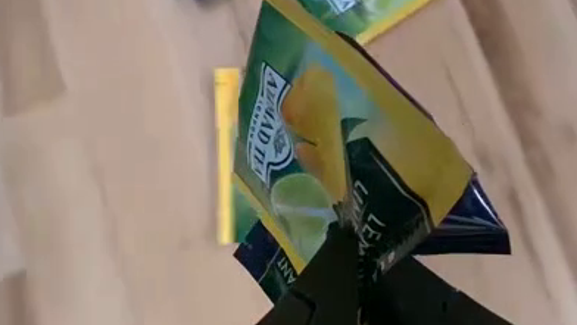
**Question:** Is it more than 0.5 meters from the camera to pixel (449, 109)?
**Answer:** nope

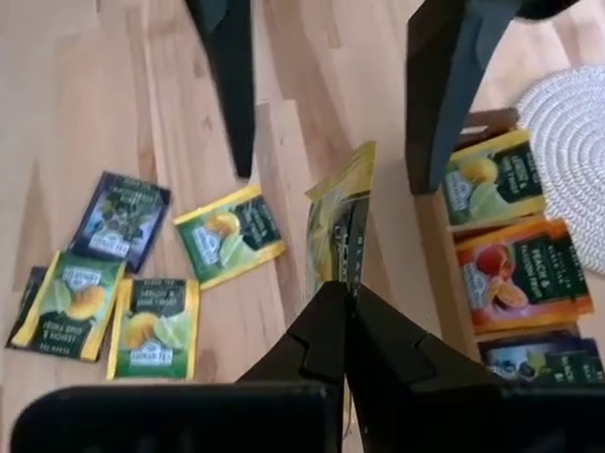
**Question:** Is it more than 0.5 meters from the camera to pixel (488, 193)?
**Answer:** nope

